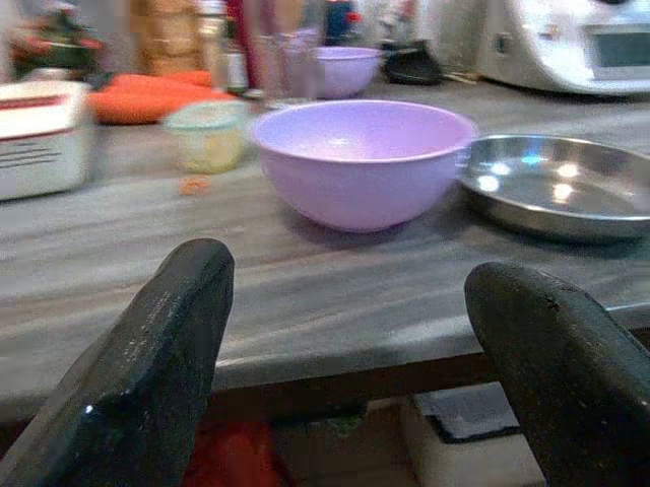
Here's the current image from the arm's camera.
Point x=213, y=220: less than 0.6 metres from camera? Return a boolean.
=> true
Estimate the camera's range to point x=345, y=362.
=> 0.193 metres
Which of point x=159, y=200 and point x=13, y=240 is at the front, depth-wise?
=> point x=13, y=240
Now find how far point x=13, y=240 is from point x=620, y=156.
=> 0.439 metres
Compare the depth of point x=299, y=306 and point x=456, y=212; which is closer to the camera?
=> point x=299, y=306
